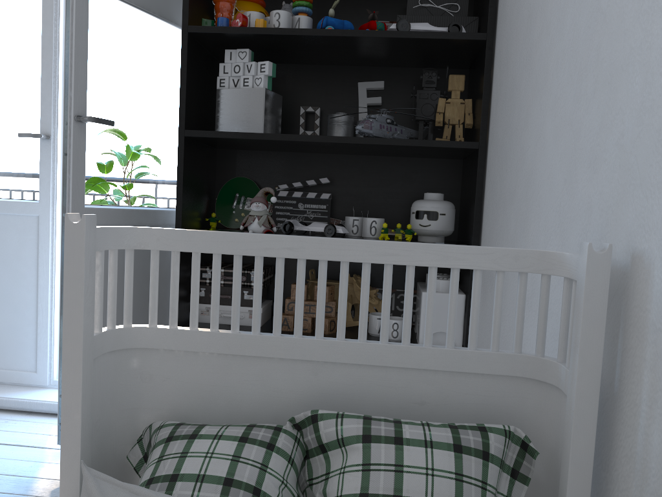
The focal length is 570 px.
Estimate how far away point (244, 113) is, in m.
1.75
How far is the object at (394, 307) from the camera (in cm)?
202.6
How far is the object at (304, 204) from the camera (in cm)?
197.1
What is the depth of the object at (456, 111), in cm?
178.0
